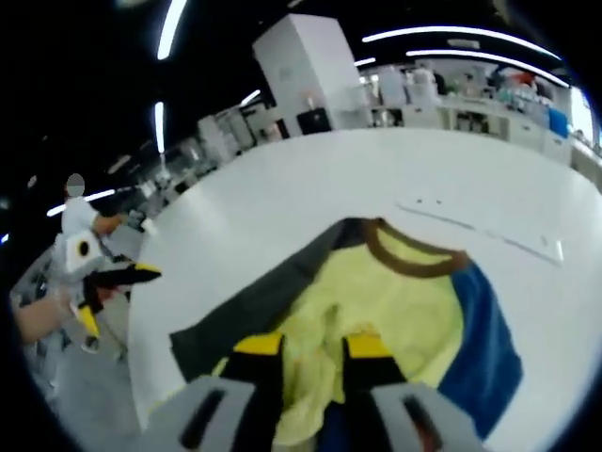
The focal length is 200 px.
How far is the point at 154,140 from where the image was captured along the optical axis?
3626 millimetres

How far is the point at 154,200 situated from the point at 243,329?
5575mm

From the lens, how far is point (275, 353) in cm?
8.7

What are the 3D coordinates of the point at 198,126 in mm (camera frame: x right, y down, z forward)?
(-3163, -3334, 4282)

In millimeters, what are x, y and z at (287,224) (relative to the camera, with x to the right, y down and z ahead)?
(-41, -34, 369)

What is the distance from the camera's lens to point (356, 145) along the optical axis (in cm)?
64.3

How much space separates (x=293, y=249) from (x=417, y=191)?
0.805ft

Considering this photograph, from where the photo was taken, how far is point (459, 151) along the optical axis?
0.399 m

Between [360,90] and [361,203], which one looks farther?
[360,90]

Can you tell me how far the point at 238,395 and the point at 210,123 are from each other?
6308mm

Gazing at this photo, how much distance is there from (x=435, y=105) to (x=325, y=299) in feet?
7.302

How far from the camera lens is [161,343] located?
0.763ft

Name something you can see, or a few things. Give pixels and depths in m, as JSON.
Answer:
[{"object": "garment", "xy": [396, 291], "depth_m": 0.188}]

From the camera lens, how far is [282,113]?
8.658 feet

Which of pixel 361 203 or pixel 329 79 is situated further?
pixel 329 79

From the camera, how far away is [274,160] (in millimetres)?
859

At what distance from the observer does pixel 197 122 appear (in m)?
4.190

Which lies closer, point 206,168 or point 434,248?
point 434,248
